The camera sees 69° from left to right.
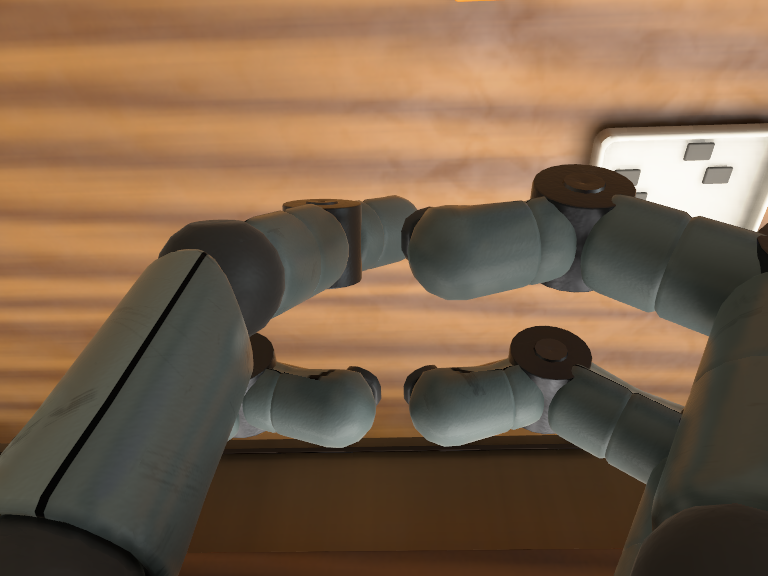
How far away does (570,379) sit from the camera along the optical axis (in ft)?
0.351

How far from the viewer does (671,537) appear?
1.81 inches

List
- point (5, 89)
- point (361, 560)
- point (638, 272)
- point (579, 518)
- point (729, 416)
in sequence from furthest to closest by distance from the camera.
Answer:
1. point (579, 518)
2. point (361, 560)
3. point (5, 89)
4. point (638, 272)
5. point (729, 416)

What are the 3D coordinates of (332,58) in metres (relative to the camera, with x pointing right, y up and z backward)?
(-0.036, 0.160, -0.392)

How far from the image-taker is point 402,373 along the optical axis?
57.7 centimetres

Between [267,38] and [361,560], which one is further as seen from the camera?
[361,560]

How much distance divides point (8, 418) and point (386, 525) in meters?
0.443

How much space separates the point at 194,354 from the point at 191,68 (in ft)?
1.276

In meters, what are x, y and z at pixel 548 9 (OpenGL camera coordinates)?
(0.109, 0.185, -0.372)

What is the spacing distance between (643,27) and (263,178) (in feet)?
0.961

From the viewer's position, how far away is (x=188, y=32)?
15.07 inches

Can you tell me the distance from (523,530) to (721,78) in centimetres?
50.4

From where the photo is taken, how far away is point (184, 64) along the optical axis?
1.297 feet

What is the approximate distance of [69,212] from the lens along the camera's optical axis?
0.467 metres

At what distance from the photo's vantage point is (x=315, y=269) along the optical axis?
0.315 ft

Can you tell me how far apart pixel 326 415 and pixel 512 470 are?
667 millimetres

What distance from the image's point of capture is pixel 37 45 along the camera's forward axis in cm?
38.9

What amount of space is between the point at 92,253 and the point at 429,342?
31.7 centimetres

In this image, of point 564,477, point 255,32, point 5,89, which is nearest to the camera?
point 255,32

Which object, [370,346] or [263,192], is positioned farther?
[370,346]

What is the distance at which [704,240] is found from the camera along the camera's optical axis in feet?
0.255

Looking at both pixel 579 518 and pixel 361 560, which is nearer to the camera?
pixel 361 560

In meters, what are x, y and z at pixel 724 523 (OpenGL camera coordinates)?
(0.027, -0.019, -0.044)
